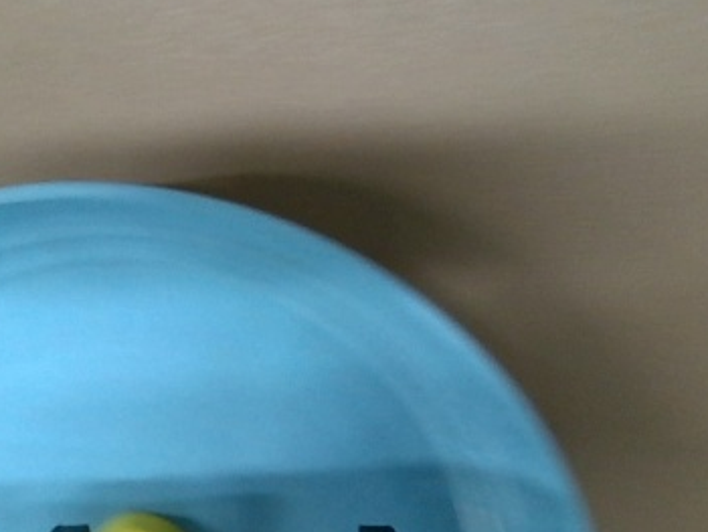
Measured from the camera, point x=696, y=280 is 168mm away.
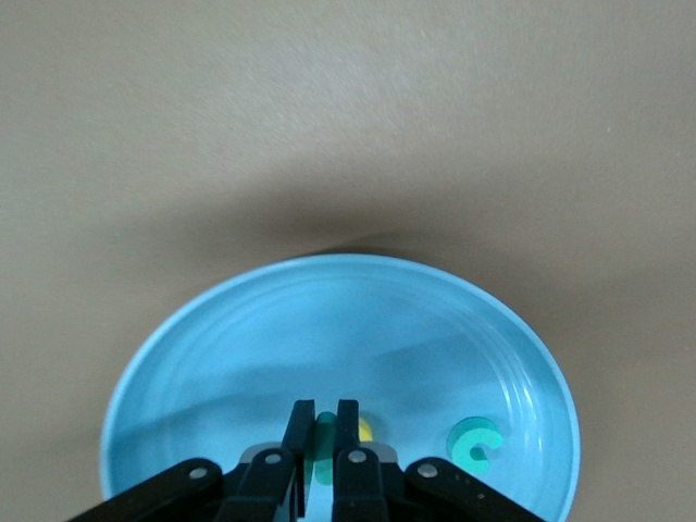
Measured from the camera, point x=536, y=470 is 187mm away.
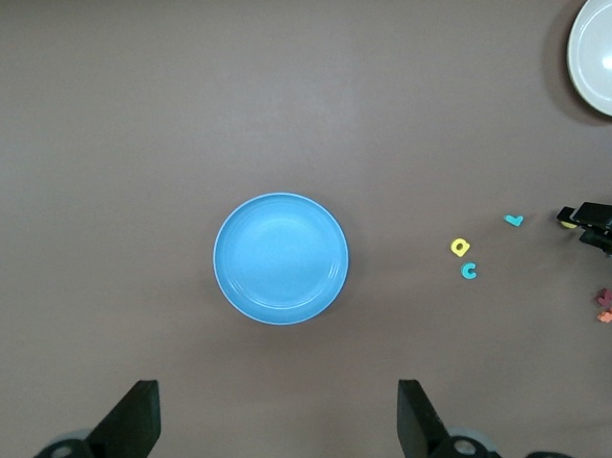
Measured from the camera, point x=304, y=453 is 658mm away.
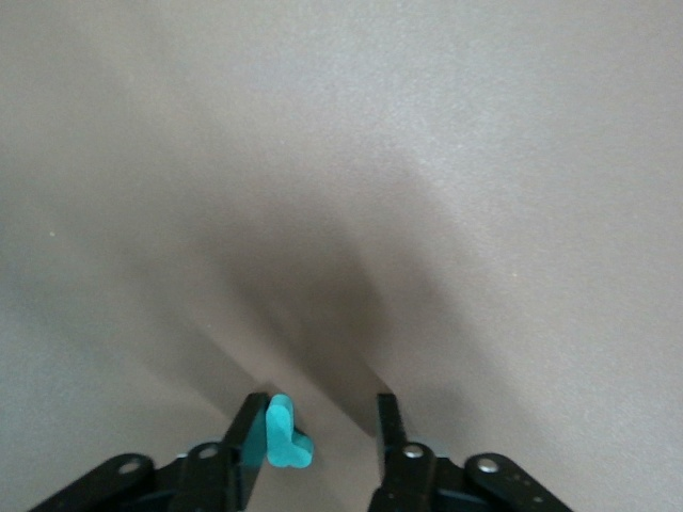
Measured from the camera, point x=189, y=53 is 132mm away.
